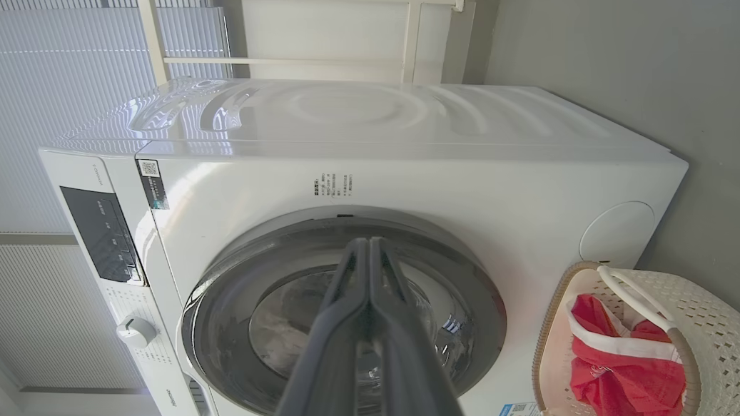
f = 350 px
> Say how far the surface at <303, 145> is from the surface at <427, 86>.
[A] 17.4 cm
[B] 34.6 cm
[B]
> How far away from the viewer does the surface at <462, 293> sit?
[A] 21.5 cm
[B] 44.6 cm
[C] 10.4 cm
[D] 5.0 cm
[B]
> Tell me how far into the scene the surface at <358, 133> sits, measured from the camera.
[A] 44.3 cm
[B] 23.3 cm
[A]
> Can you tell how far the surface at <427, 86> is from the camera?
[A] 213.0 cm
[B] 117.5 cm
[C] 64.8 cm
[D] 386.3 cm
[C]
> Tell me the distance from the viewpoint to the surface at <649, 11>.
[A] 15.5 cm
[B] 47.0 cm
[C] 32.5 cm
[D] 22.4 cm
[B]
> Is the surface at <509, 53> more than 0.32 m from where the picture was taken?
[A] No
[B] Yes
[B]
